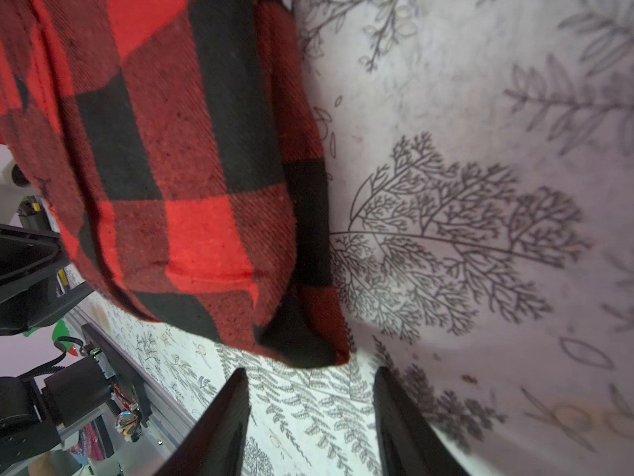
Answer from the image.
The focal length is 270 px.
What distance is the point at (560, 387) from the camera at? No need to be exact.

67 mm.

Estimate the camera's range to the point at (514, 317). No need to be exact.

68 mm.

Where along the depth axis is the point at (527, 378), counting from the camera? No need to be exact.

71 mm.

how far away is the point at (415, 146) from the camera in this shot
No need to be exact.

70 mm.

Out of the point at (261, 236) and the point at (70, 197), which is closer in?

The point at (261, 236).

